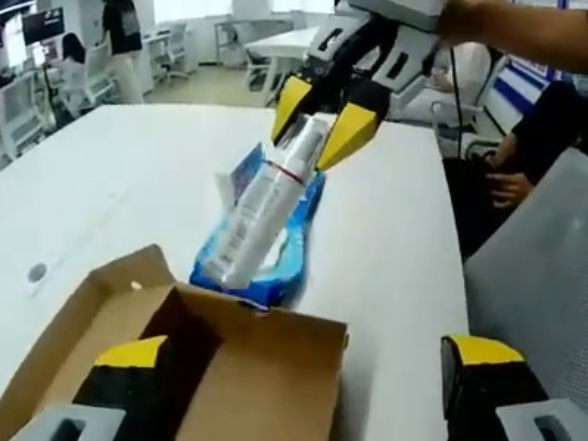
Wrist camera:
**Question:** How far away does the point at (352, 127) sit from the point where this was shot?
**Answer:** 181 millimeters

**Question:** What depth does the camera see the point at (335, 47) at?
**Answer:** 196 millimeters

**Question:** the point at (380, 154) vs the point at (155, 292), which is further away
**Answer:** the point at (380, 154)

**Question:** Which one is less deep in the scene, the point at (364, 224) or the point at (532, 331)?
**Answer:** the point at (532, 331)

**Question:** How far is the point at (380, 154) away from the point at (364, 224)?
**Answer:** 234 millimeters

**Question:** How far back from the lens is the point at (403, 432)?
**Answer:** 223 millimeters

